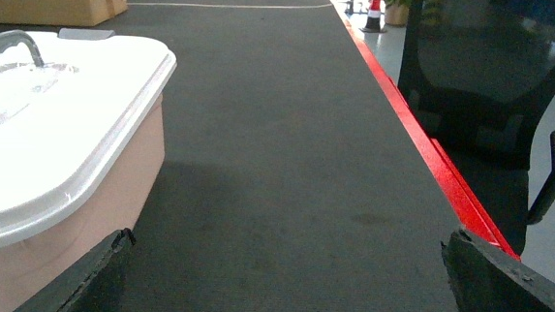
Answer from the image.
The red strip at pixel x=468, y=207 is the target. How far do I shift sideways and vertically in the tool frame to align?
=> 0.240 m to the right, then 0.211 m down
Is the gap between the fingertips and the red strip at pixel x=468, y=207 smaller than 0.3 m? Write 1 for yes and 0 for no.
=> 0
